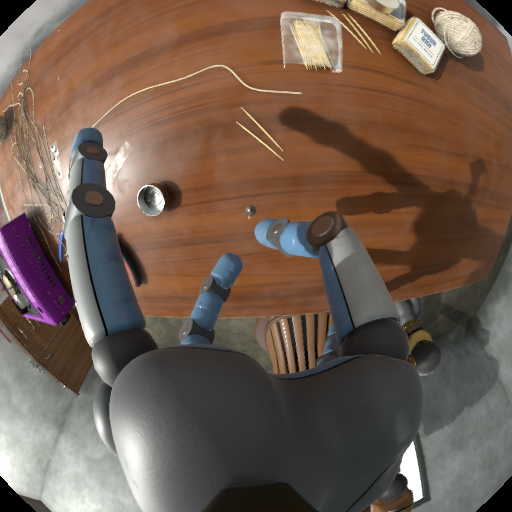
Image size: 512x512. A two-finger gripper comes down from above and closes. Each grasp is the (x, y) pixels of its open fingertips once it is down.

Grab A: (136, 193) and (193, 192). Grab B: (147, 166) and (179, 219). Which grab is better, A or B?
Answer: B

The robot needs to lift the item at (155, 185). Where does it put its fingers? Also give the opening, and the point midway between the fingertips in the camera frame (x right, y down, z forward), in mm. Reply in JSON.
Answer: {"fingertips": [[156, 197], [173, 186]], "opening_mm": 28, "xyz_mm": [-108, -76, 216]}

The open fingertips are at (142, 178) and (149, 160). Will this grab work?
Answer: No

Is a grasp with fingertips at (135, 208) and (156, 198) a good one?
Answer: Yes

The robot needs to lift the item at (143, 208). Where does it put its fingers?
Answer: [[138, 209], [153, 199]]

